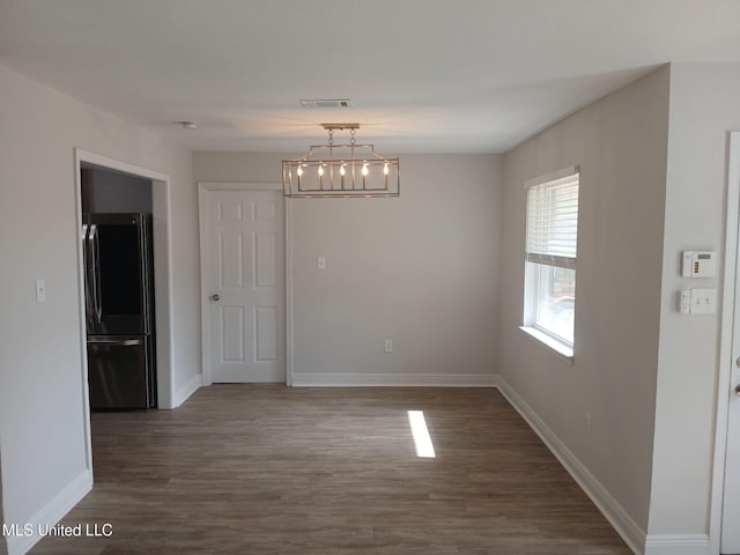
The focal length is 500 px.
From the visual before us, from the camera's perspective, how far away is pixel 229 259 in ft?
16.6

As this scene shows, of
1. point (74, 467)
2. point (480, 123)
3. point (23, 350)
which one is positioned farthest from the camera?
point (480, 123)

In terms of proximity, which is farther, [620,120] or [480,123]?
[480,123]

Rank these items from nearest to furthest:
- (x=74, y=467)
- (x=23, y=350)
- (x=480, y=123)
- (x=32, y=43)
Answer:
(x=32, y=43) < (x=23, y=350) < (x=74, y=467) < (x=480, y=123)

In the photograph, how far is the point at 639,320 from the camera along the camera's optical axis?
2.45 metres

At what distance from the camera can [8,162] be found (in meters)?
2.35

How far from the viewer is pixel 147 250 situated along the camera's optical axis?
4285mm

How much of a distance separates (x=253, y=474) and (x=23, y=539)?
122cm

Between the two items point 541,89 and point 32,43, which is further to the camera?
point 541,89

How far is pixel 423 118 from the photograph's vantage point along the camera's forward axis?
3.38 metres

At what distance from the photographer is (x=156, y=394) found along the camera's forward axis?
4422 mm

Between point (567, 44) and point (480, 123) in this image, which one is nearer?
point (567, 44)

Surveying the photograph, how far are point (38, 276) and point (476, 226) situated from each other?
3.73 m

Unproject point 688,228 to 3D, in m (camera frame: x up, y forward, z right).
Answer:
(0.22, 2.27, 1.45)

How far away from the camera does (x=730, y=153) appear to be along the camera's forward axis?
2.24 metres

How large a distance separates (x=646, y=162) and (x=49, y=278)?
3115 mm

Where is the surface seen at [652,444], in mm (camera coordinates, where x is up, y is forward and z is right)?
(-787, 2342, 1332)

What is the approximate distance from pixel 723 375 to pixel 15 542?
11.2 feet

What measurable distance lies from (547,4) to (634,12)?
1.07ft

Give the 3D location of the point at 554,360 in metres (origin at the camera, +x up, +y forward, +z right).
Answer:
(-0.59, 3.56, 1.32)

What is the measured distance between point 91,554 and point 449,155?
13.7 feet

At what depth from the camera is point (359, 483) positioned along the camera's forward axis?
3.08 meters

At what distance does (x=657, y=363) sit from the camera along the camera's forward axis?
2.31m
